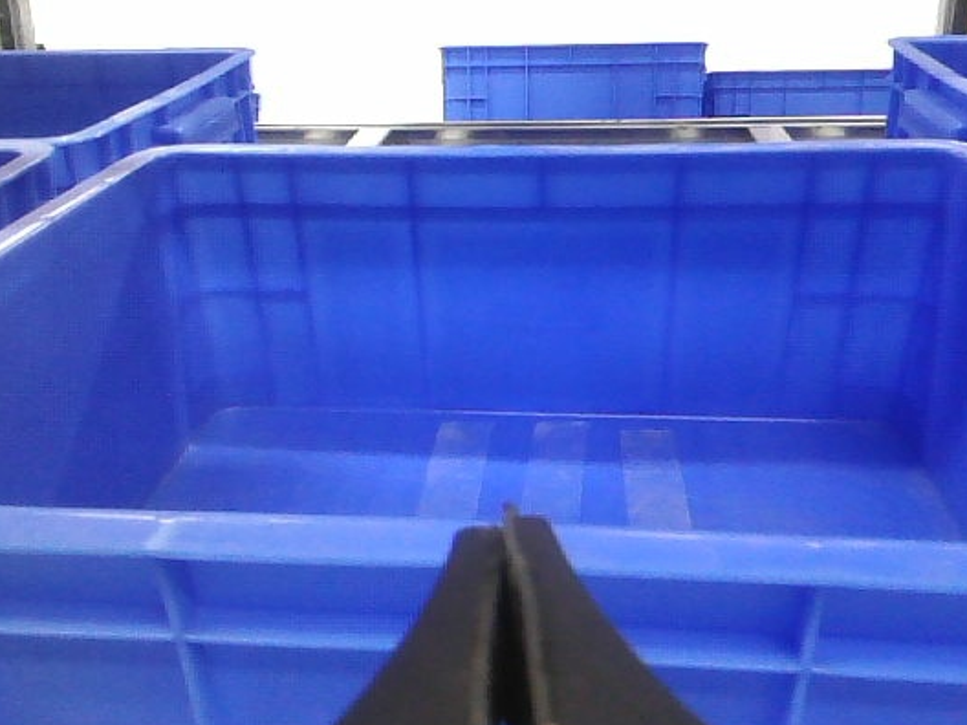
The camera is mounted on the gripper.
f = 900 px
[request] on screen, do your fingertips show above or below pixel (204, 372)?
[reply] In the photo, the fingertips are below pixel (204, 372).
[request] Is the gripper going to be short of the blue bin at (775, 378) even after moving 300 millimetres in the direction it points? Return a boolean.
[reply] True
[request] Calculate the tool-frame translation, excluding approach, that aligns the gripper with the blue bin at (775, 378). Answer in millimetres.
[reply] The gripper should go 156 millimetres to the right and 125 millimetres down.
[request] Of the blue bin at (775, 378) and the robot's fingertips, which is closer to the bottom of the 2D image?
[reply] The robot's fingertips are closer to the bottom edge than the blue bin at (775, 378).
